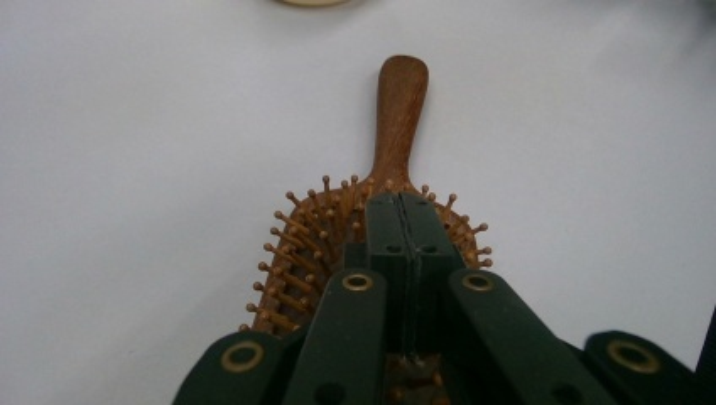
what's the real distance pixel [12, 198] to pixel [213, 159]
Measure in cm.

9

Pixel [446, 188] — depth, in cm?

19

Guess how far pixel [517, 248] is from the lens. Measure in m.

0.17

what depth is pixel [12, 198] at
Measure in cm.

18

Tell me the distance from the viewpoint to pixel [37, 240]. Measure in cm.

16

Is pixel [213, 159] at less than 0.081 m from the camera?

No.

